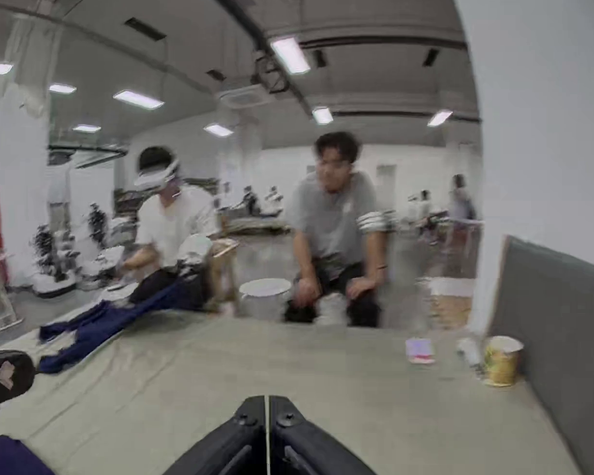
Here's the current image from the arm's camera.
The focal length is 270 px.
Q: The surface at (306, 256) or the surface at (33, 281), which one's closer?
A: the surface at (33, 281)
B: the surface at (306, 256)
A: B
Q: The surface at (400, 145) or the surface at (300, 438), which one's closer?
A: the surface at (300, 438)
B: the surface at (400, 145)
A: A
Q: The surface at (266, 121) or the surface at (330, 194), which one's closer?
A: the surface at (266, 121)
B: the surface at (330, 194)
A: B
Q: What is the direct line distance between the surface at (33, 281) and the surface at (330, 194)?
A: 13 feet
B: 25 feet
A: A
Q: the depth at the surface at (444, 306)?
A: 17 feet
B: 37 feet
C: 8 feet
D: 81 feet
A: C
